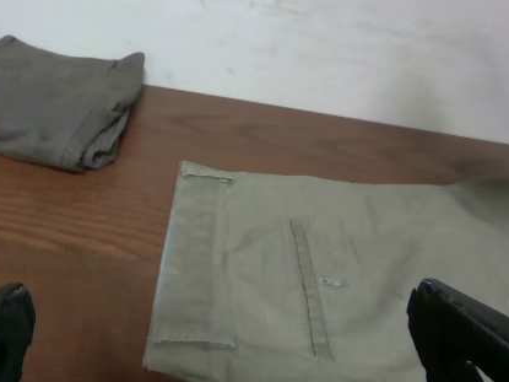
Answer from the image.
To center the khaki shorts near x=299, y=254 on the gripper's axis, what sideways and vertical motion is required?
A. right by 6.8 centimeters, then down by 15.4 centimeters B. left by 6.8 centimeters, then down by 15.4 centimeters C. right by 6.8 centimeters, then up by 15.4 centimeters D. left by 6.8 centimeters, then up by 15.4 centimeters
A. right by 6.8 centimeters, then down by 15.4 centimeters
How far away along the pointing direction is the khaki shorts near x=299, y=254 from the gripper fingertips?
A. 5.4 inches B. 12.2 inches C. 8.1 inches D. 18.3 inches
C. 8.1 inches
